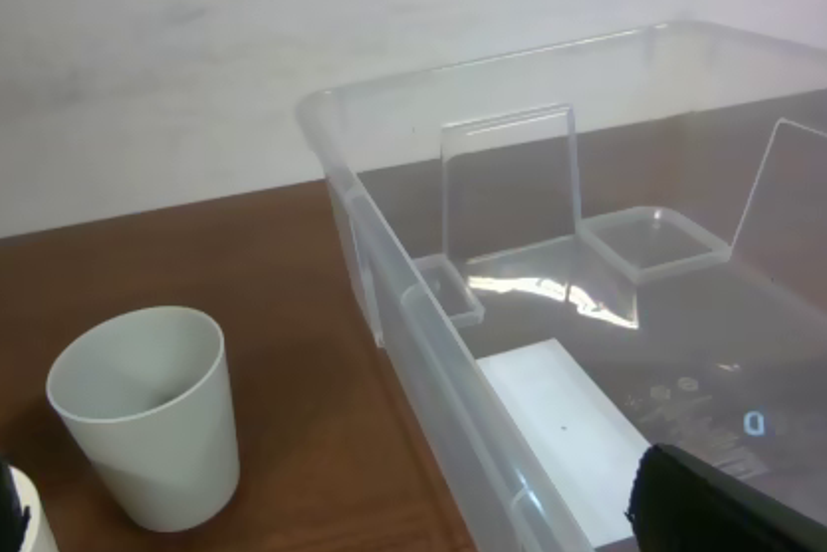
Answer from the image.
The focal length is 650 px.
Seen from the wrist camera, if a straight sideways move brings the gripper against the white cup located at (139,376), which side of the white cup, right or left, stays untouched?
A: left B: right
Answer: A
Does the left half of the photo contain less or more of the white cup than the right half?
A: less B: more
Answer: B
